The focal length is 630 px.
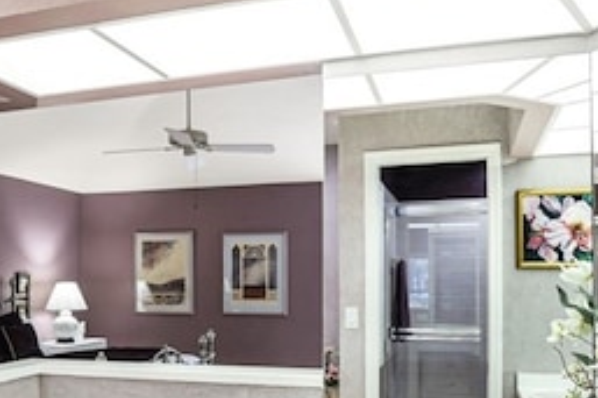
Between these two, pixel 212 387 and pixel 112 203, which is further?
pixel 112 203

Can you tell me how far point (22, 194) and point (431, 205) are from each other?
4.81 metres

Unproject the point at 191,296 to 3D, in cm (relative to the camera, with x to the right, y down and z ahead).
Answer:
(-107, 98, 602)

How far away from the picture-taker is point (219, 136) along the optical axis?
5046 mm

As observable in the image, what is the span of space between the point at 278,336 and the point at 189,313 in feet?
2.95

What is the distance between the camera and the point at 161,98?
416 cm

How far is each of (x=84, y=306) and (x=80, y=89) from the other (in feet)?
13.9

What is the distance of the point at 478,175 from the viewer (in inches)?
72.9

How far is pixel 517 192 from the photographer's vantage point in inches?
71.3

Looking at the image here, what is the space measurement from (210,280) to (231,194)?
0.87 meters

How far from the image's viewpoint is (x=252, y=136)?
5074 millimetres

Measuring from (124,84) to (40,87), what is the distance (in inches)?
12.1

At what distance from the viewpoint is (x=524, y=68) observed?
181 cm

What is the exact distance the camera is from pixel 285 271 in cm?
602

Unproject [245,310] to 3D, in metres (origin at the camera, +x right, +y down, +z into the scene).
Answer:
(-0.53, 1.09, 5.92)

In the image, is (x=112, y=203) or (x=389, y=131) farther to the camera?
(x=112, y=203)

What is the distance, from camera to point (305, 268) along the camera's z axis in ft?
19.7

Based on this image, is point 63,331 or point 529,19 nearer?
point 529,19

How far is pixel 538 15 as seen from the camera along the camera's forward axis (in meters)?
1.64

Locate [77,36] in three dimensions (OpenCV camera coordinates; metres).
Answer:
(-0.59, -0.42, 1.69)

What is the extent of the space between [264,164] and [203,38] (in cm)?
401
